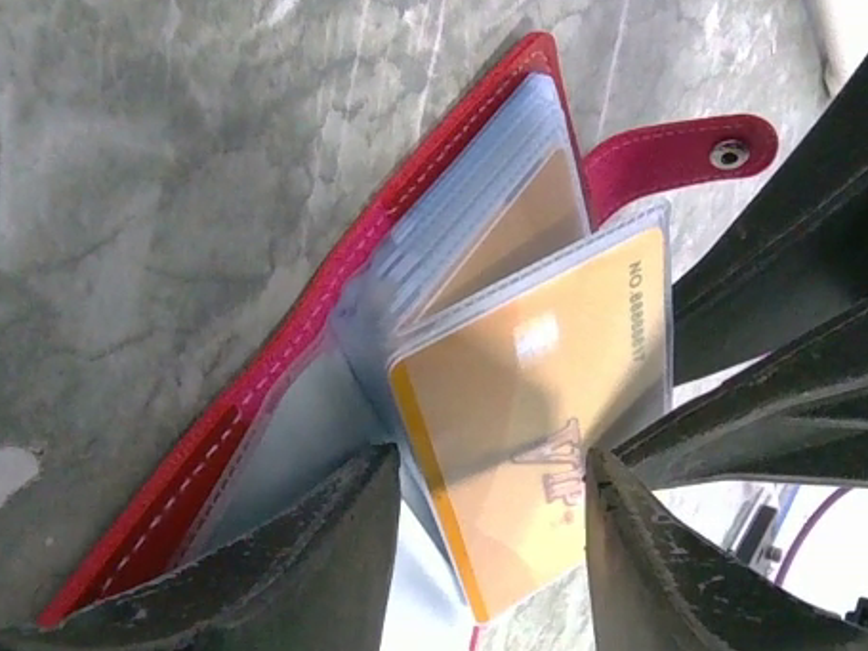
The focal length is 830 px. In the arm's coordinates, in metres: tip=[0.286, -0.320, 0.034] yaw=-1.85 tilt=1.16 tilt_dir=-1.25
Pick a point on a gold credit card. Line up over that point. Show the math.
Gold credit card: at (527, 419)
Going straight down, the gripper lands at: (478, 459)
Offset right in the picture ≈ 0.009 m
Offset up in the picture ≈ 0.006 m
Picture right, in the arm's axes = (cos(yaw), sin(yaw)) = (cos(-1.85), sin(-1.85)) = (-0.276, -0.961)
Picture up, in the arm's axes = (-sin(yaw), cos(yaw)) = (0.961, -0.276)
Move = offset right × picture right + offset up × picture up = 0.009 × (-0.276, -0.961) + 0.006 × (0.961, -0.276) = (0.003, -0.010) m
Goal = tip + move = (0.286, -0.320) + (0.003, -0.010) = (0.289, -0.330) m
Length of the move = √(0.003² + (-0.010)²) = 0.010 m
Lined up already (within 0.02 m)? 0.010 < 0.02, so yes
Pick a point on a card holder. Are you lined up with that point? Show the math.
Card holder: at (481, 189)
Going straight down, the gripper lands at: (478, 459)
Offset right in the picture ≈ 0.009 m
Offset up in the picture ≈ 0.047 m
Picture right, in the arm's axes = (cos(yaw), sin(yaw)) = (cos(-1.85), sin(-1.85)) = (-0.276, -0.961)
Picture up, in the arm's axes = (-sin(yaw), cos(yaw)) = (0.961, -0.276)
Move = offset right × picture right + offset up × picture up = 0.009 × (-0.276, -0.961) + 0.047 × (0.961, -0.276) = (0.043, -0.022) m
Goal = tip + move = (0.286, -0.320) + (0.043, -0.022) = (0.329, -0.342) m
Length of the move = √(0.043² + (-0.022)²) = 0.048 m
Lined up (within 0.02 m)? 0.048 ≥ 0.02, so no
